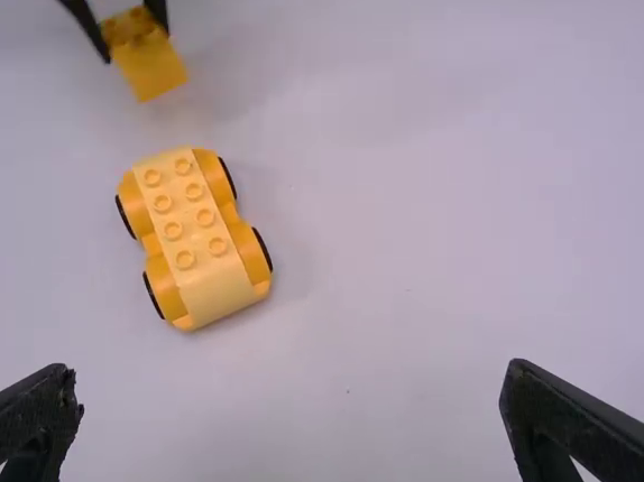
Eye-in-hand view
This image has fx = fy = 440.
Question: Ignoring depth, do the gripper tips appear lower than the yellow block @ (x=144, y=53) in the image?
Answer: Yes.

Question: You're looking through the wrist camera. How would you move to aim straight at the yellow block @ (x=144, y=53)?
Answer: 0.081 m to the left and 0.053 m up should do it.

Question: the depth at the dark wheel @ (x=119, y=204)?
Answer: Maybe 0.223 m.

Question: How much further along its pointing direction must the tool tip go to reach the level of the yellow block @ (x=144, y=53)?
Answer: 0.193 m more.

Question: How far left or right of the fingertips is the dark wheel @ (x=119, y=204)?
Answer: Should be 0.086 m to the left.

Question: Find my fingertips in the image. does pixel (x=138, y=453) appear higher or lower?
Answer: Pixel (x=138, y=453) is lower in the image.

